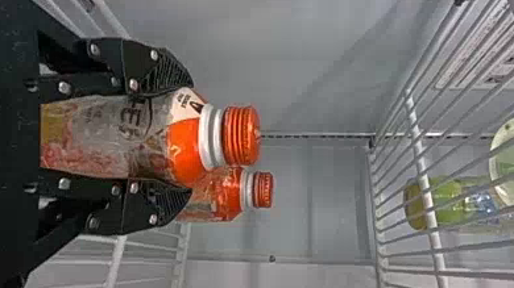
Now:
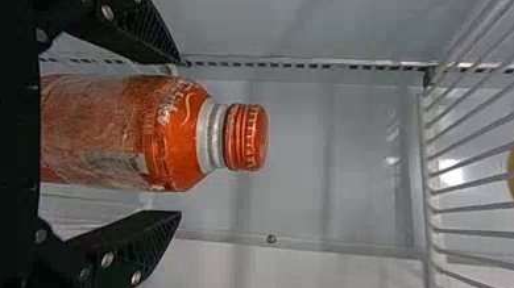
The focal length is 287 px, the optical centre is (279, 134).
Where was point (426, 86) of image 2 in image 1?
[371, 147]
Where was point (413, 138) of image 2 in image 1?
[366, 183]
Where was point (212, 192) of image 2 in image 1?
[229, 226]
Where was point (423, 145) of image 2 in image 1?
[372, 187]
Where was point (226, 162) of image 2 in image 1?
[254, 202]
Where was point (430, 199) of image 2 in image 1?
[376, 223]
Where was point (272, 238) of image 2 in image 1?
[272, 258]
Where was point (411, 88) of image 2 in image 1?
[362, 149]
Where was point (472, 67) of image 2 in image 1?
[388, 141]
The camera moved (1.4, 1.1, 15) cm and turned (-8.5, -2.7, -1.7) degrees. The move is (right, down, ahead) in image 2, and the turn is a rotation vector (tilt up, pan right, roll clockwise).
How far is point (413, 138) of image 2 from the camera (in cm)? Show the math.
In image 1: (366, 183)
Lens distortion: small
Corrected for the turn = (366, 183) rotated by (8.5, 2.7, 1.7) degrees = (379, 143)
Shift in x = 379 - 413 = -34 px
Pixels from centre = 379 - 279 = 100 px
Depth = (focal length · move right - pixels from centre · move ahead) / shift = (287 · 1.4 - 100 · 15) / (-34) = (401.8 - 1500) / (-34) = -1098.2 / (-34) = 32.3 cm
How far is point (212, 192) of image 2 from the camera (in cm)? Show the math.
In image 1: (229, 226)
Lens distortion: small
Corrected for the turn = (229, 226) rotated by (8.5, 2.7, 1.7) degrees = (242, 179)
Shift in x = 242 - 212 = 30 px
Pixels from centre = 242 - 279 = -37 px
Depth = (focal length · move right - pixels from centre · move ahead) / shift = (287 · 1.4 - (-37) · 15) / 30 = (401.8 - (-555)) / 30 = 956.8 / 30 = 31.9 cm
